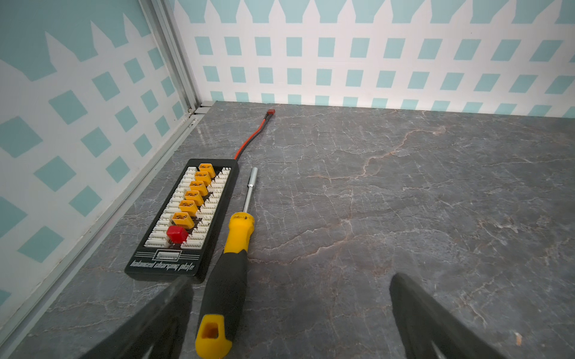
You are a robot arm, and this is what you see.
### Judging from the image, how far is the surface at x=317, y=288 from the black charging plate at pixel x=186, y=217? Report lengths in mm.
142 millimetres

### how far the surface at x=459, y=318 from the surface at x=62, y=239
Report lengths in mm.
434 millimetres

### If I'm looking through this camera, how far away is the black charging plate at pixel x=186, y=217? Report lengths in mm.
203 millimetres

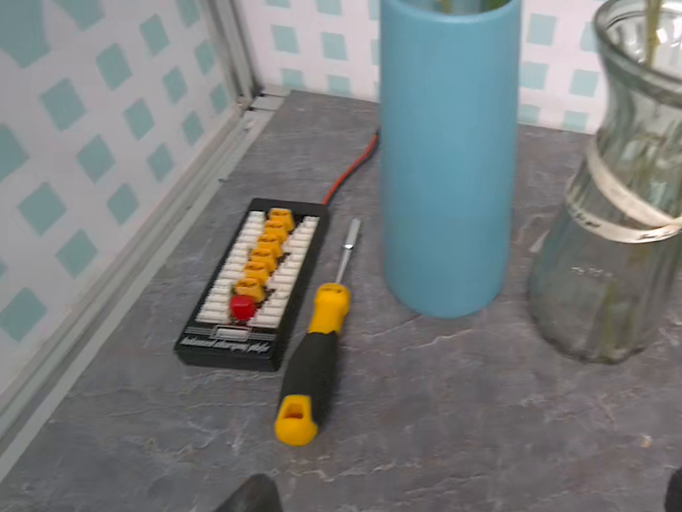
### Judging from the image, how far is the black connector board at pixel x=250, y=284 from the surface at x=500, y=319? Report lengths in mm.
189 millimetres

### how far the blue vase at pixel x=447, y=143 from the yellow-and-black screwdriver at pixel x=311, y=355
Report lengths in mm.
159 millimetres

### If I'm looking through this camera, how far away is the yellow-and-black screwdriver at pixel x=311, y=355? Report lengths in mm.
315 millimetres

